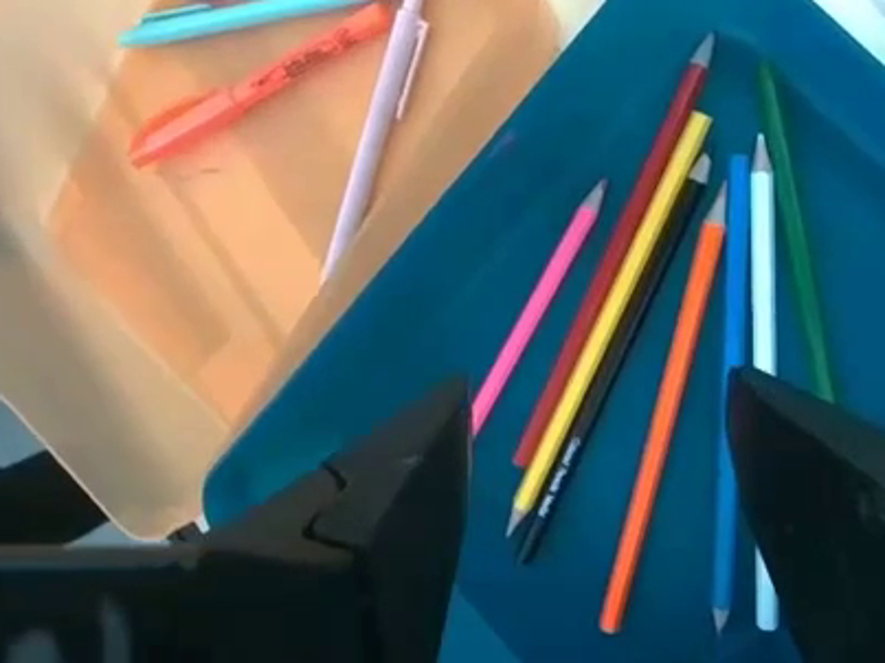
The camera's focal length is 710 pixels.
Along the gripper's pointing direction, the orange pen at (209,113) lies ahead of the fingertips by 213 millimeters.
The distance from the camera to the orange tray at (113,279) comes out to 342 millimeters.
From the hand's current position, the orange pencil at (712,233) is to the right.
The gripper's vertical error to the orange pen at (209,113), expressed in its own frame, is 13 millimeters up.
